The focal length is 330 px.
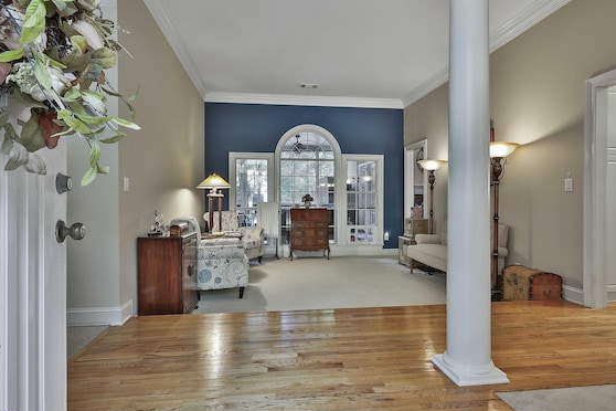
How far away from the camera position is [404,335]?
7.65 ft

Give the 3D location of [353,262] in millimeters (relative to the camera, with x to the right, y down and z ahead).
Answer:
(817, 1018, 5857)

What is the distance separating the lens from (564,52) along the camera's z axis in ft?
10.3

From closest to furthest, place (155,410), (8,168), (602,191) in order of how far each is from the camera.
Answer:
(8,168) → (155,410) → (602,191)

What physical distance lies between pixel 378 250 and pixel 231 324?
15.2 ft

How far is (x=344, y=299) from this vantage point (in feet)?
12.0

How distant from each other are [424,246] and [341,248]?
2124 millimetres

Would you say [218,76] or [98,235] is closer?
[98,235]

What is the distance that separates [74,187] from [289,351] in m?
2.02

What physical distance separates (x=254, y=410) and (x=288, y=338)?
2.47 ft

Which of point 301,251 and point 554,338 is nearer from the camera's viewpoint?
point 554,338

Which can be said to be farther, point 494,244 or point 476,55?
point 494,244

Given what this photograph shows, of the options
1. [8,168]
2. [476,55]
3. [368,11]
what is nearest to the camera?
[8,168]

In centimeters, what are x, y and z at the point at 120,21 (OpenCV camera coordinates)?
(-147, -144, 251)

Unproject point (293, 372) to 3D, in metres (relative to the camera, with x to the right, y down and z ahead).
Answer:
(-0.08, 0.92, 1.81)

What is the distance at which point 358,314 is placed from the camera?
8.95 ft

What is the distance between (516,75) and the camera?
146 inches

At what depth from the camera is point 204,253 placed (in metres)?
3.50

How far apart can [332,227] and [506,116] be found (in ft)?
11.9

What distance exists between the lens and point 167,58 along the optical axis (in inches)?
148

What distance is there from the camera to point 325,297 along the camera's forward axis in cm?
372

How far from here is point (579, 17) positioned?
117 inches

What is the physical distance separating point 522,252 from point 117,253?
4.02 metres
